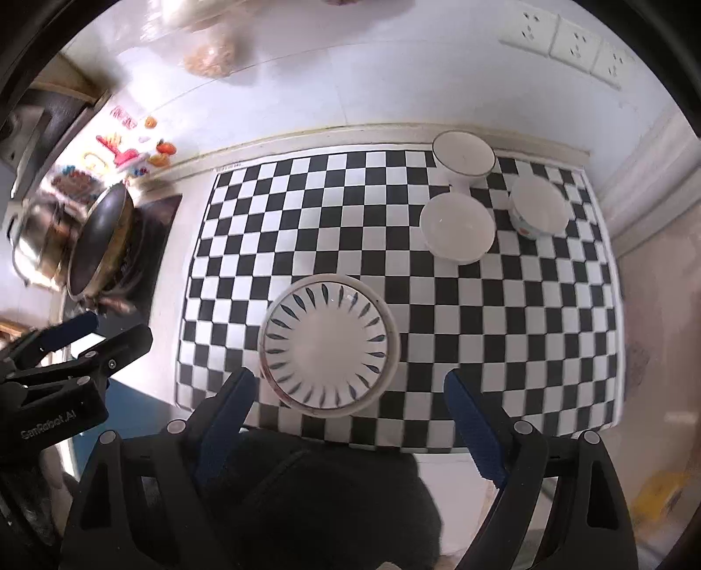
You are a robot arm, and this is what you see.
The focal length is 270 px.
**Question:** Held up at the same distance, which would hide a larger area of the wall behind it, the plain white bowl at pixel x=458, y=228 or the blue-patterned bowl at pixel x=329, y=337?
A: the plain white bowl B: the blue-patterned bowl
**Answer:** B: the blue-patterned bowl

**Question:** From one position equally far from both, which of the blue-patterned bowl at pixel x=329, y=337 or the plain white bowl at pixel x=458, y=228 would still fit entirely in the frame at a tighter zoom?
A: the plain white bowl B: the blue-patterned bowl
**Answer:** A: the plain white bowl

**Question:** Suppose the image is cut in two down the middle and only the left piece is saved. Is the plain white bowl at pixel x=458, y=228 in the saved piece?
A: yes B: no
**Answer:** B: no

